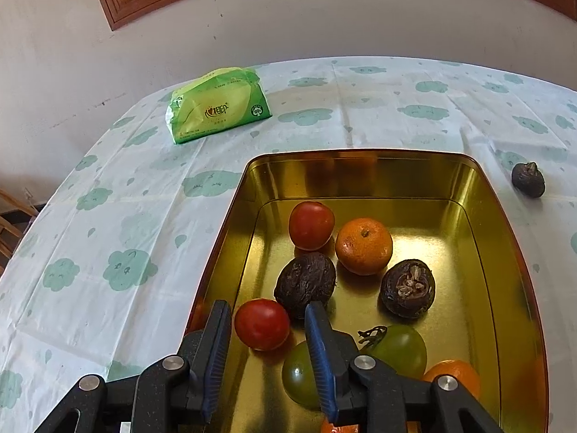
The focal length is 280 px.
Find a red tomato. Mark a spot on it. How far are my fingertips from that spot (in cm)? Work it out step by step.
Where the fingertips would meet: at (266, 310), depth: about 13.1 cm
Red tomato: at (262, 321), depth: about 14.2 cm
Ahead = object depth - fingertip depth = 14.2 - 13.1 = 1.1 cm
Right of the fingertips: about -0.2 cm
Down from the fingertips: about 0.9 cm
Straight-line distance = sqrt(ahead^2 + right^2 + down^2) = sqrt(1.1^2 + (-0.2)^2 + 0.9^2) = 1.4 cm
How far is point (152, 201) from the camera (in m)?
0.288
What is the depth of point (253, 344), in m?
0.145
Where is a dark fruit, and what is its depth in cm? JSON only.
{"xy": [408, 284], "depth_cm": 14.6}
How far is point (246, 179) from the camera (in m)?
0.196
